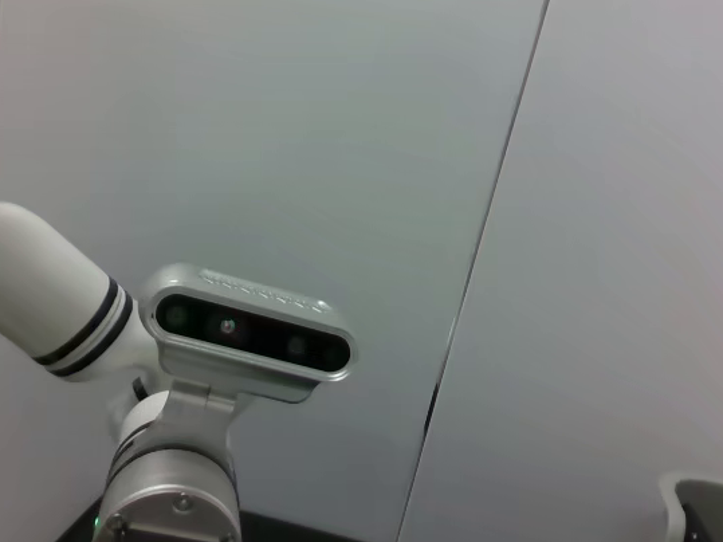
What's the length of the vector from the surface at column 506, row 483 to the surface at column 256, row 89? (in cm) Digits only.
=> 38.2
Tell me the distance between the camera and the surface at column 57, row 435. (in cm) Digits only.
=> 66.6
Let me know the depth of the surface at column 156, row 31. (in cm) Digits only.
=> 60.6
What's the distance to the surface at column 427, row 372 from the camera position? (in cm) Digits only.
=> 66.9
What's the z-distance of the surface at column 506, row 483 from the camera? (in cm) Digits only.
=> 68.7
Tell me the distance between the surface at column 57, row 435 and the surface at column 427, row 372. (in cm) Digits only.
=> 30.6
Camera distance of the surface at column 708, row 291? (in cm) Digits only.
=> 63.3
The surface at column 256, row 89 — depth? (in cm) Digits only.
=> 61.4
